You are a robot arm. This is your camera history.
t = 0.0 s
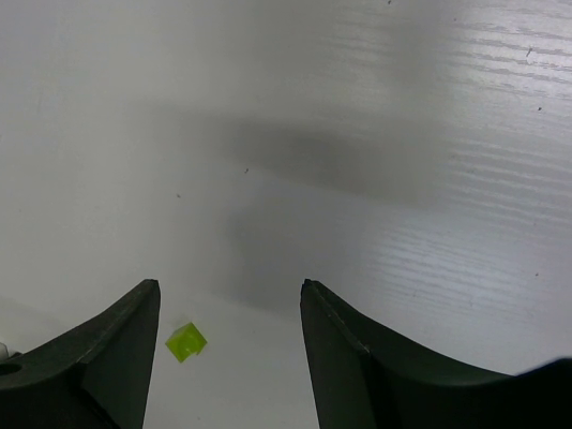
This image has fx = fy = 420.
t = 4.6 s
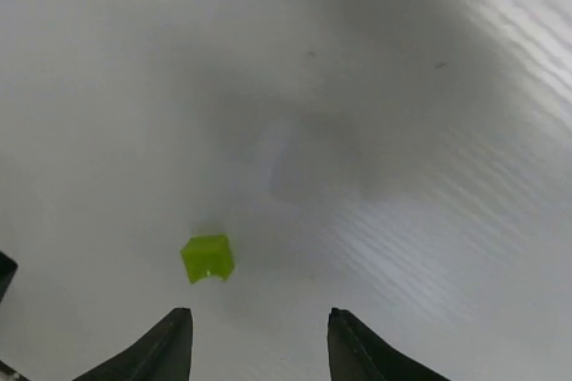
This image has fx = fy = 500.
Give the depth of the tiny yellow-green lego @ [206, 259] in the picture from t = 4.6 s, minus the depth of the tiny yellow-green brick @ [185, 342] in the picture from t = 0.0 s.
-4.6cm.
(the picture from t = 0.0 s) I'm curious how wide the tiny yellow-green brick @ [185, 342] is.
About 2.0cm.
